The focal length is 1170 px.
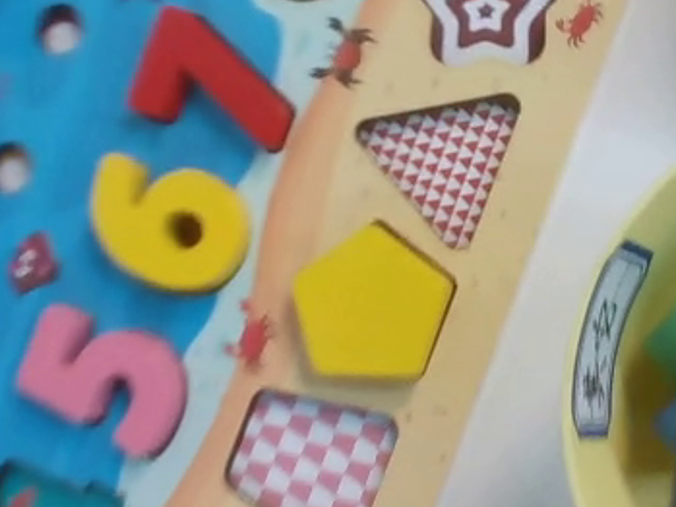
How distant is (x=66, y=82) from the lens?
290mm

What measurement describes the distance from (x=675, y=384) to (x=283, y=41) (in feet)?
0.386

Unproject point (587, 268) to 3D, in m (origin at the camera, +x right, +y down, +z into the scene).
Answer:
(0.054, 0.003, 0.254)

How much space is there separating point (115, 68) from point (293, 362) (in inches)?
3.33

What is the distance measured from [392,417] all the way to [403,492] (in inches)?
0.65

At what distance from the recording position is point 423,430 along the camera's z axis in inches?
10.21

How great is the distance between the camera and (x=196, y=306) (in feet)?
0.902

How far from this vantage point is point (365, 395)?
26.3 centimetres

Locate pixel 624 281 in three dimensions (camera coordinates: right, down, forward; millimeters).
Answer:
(54, 5, 221)

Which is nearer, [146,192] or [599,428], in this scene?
[599,428]

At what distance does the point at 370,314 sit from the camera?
257mm

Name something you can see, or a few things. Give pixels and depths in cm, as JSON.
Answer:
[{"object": "white label card", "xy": [611, 341], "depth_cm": 22.6}, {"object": "yellow pentagon", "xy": [370, 306], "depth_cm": 25.7}]

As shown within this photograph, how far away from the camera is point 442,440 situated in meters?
0.258

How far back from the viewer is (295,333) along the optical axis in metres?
0.268

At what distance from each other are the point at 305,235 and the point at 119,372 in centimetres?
5.3

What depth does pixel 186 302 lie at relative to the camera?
276 mm

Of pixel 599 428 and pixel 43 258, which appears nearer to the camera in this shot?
pixel 599 428
